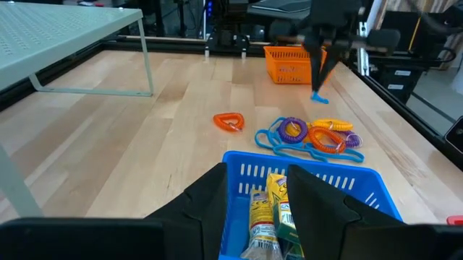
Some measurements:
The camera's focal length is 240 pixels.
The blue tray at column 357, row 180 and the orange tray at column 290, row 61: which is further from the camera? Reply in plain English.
Of the blue tray at column 357, row 180 and the orange tray at column 290, row 61, the one farther from the camera is the orange tray.
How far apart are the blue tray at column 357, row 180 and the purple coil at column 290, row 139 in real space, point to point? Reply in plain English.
Measured point to point, the blue tray at column 357, row 180 and the purple coil at column 290, row 139 are 120 millimetres apart.
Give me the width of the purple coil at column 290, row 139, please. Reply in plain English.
The width across the purple coil at column 290, row 139 works out to 44 millimetres.
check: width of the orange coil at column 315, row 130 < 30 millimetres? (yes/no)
No
